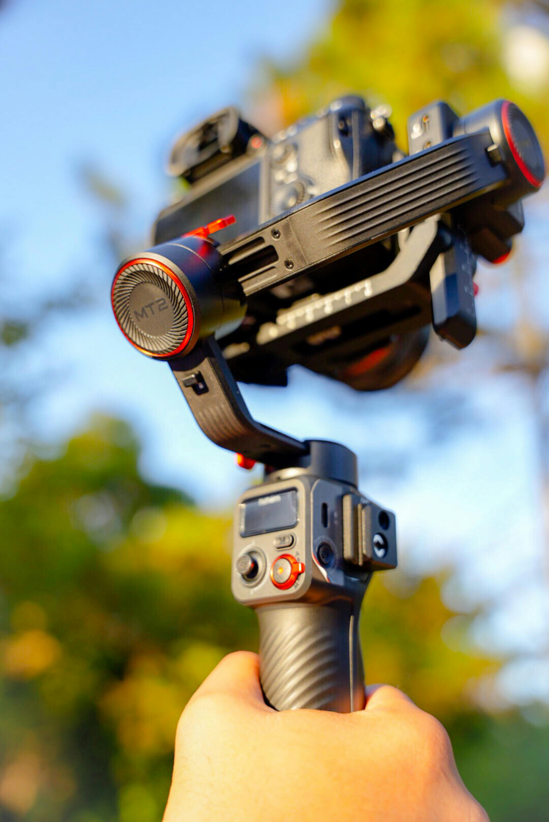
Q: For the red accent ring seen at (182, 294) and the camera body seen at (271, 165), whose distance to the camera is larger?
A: The camera body is the farther one.
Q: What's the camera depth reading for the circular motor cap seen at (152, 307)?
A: I'd estimate 0.400 metres.
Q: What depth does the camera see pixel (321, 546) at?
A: Somewhere near 0.394 metres.
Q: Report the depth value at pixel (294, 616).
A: Depth: 0.395 metres.
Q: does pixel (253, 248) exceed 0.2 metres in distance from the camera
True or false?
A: True.
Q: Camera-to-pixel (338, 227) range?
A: 0.374 metres or so.
